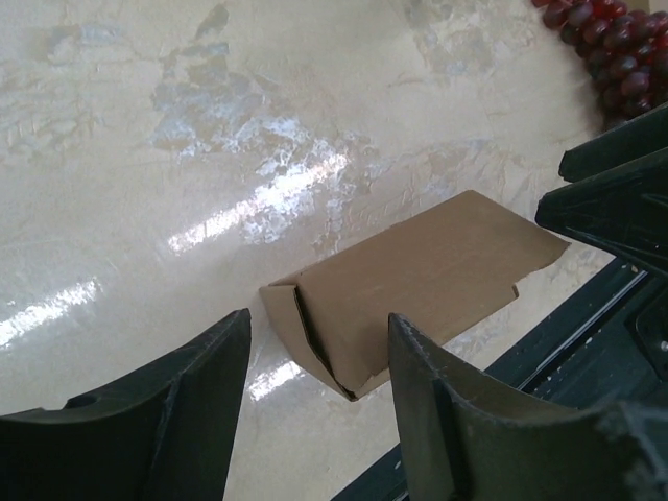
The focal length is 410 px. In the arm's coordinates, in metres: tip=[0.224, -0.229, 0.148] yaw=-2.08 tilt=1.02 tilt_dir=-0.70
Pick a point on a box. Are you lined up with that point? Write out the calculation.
Box: at (446, 266)
Spot straight below the gripper: (295, 320)
Offset right in the image ≈ 0.060 m
Offset up in the image ≈ 0.023 m
Image right, in the arm's axes = (cos(yaw), sin(yaw)) = (cos(-2.08), sin(-2.08)) = (-0.487, -0.873)
Image up, in the arm's axes = (-sin(yaw), cos(yaw)) = (0.873, -0.487)
Move = offset right × image right + offset up × image up = 0.060 × (-0.487, -0.873) + 0.023 × (0.873, -0.487) = (-0.009, -0.064) m
New position = tip + move = (0.224, -0.229) + (-0.009, -0.064) = (0.215, -0.293) m
Length of the move = √((-0.009)² + (-0.064)²) = 0.065 m
Lined up (within 0.02 m)? 0.065 ≥ 0.02, so no
